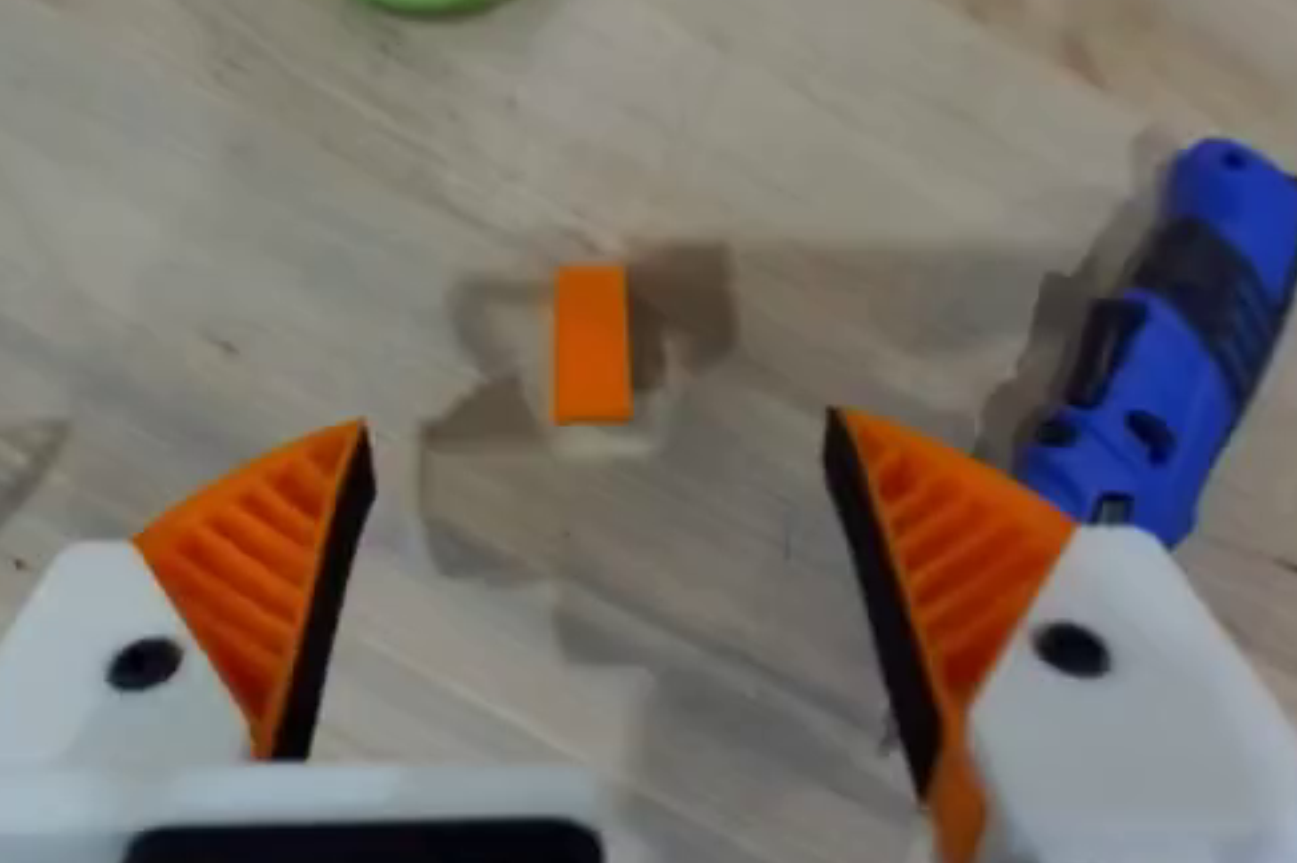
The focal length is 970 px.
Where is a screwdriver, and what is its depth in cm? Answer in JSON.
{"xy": [1173, 352], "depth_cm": 28.6}
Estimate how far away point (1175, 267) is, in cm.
29.0
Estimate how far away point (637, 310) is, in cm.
32.7
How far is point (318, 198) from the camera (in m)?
0.327
